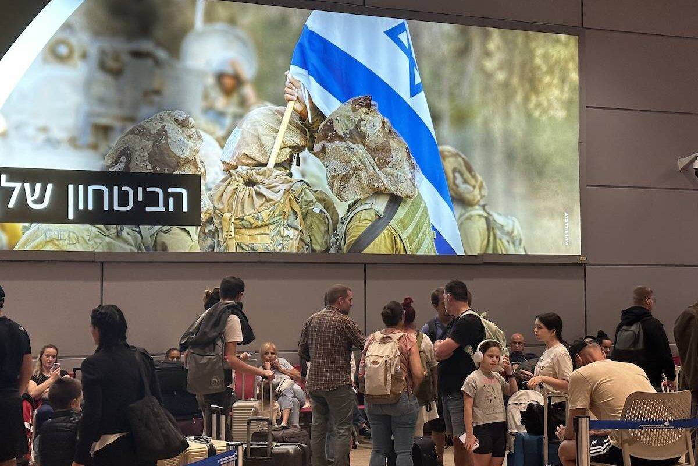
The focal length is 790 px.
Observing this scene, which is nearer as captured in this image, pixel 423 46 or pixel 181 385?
pixel 181 385

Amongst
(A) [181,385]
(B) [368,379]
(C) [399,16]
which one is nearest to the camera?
(B) [368,379]

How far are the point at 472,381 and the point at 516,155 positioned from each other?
16.2 feet

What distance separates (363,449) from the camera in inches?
307

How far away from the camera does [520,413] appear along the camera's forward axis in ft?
18.2

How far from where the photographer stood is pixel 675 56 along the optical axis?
10.5 metres

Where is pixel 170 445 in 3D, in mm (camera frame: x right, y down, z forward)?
(-810, 965, 3596)

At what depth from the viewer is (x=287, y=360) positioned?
8648 mm

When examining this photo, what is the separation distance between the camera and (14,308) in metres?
7.80

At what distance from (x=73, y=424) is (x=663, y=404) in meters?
3.38

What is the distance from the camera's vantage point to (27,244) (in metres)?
7.70

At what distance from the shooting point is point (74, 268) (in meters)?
7.98

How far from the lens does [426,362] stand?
5.67m

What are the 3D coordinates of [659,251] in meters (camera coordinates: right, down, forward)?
(3.98, 0.24, 10.16)

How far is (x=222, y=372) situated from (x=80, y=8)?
175 inches

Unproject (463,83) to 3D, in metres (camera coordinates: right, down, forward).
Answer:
(1.37, -1.78, 9.45)

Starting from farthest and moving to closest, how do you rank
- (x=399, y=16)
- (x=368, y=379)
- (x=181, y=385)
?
(x=399, y=16) > (x=181, y=385) > (x=368, y=379)

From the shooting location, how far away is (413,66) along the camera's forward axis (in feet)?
30.3

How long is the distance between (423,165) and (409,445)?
4.41 metres

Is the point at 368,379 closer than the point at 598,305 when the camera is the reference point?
Yes

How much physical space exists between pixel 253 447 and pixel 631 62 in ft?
25.0

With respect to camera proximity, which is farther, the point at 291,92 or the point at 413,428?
the point at 291,92

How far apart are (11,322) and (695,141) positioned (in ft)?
29.1
